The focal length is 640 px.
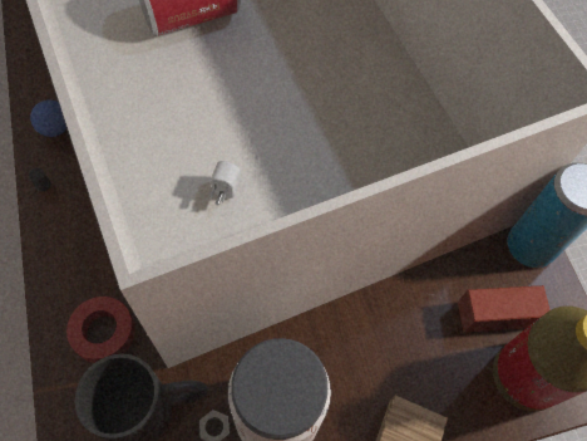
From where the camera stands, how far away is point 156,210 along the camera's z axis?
0.678 meters

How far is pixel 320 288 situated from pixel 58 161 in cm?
32.9

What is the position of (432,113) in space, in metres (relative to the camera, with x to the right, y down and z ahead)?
(0.163, -0.125, 0.744)

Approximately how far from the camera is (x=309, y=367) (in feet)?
1.586

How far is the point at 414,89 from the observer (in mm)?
758

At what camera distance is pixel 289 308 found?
1.989 ft

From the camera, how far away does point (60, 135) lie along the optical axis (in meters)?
0.717

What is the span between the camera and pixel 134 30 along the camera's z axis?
782 millimetres

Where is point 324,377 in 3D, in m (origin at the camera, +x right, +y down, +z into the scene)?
(0.023, 0.117, 0.481)

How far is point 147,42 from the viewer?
775mm

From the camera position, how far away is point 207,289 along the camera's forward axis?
47.5cm

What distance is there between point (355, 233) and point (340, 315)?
161 millimetres

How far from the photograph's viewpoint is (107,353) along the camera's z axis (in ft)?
1.955

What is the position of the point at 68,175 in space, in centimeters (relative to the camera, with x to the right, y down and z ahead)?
(-24.4, -4.9, 69.6)

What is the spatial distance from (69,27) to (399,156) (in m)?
0.431
